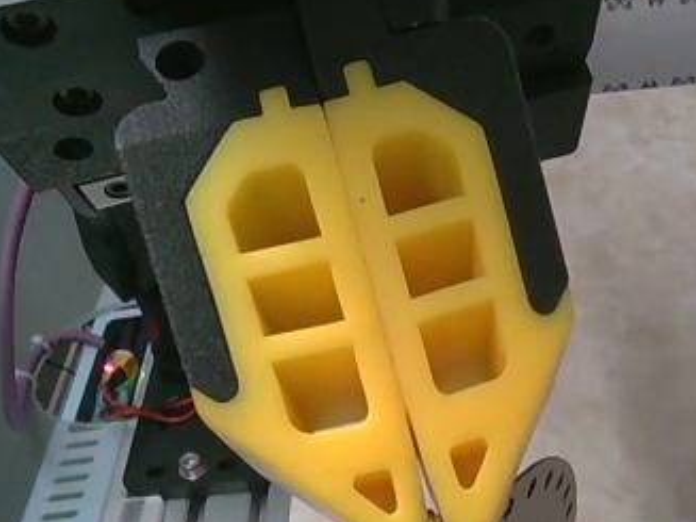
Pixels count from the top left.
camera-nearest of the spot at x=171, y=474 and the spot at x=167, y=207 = spot at x=167, y=207
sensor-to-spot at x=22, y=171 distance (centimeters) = 14.4
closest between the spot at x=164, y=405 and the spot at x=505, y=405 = spot at x=505, y=405
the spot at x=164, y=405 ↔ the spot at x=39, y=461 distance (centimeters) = 6.7
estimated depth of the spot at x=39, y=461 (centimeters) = 44.0
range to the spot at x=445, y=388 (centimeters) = 11.7
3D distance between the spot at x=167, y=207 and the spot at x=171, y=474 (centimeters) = 32.7
